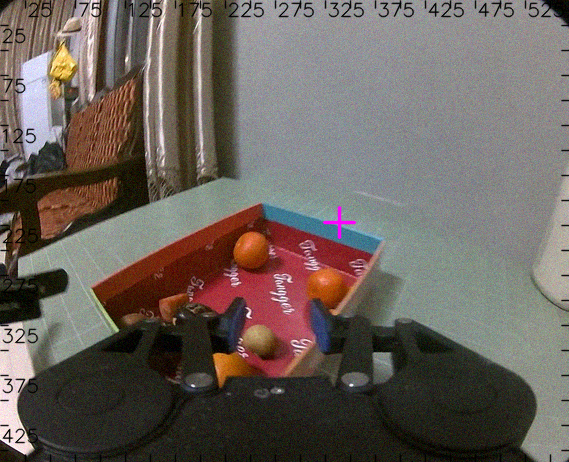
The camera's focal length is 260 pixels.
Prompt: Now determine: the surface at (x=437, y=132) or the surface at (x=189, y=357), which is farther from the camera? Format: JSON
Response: {"result": "surface at (x=437, y=132)"}

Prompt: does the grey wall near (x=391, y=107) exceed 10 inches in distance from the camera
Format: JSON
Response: {"result": true}

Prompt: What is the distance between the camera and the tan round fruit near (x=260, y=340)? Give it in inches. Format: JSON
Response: {"result_in": 7.8}

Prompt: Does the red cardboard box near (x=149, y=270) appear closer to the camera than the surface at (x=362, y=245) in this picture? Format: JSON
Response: {"result": true}

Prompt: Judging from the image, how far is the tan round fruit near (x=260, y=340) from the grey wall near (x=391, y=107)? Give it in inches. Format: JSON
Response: {"result_in": 18.0}

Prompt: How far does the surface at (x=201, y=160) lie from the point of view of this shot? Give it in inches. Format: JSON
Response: {"result_in": 26.8}

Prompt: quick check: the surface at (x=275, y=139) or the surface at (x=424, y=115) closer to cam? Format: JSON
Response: {"result": "surface at (x=424, y=115)"}

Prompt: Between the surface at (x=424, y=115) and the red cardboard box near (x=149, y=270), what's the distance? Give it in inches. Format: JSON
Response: {"result_in": 19.2}

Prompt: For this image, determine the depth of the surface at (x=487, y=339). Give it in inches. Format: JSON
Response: {"result_in": 8.0}

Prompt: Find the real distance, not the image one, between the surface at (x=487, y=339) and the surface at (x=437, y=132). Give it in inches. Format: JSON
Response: {"result_in": 13.9}

